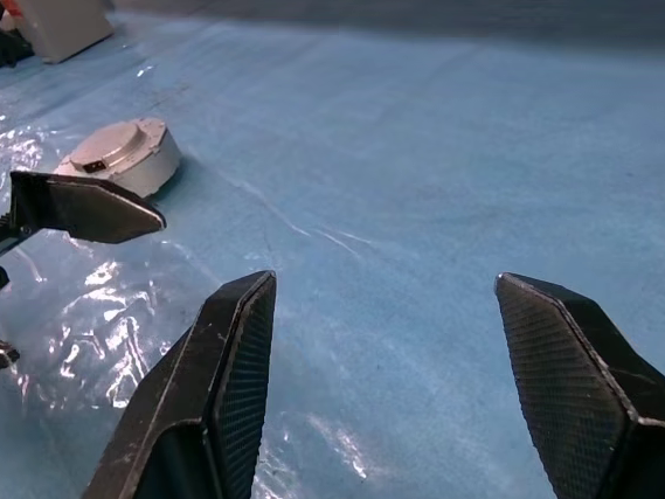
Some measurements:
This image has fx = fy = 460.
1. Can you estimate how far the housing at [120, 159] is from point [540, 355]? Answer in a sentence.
A string stretched from point [540, 355] to the housing at [120, 159] would measure 12.7 inches.
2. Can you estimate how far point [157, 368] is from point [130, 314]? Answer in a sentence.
A string stretched from point [130, 314] to point [157, 368] would measure 8.7 inches.
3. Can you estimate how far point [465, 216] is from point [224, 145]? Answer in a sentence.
A string stretched from point [224, 145] to point [465, 216] would measure 8.9 inches.
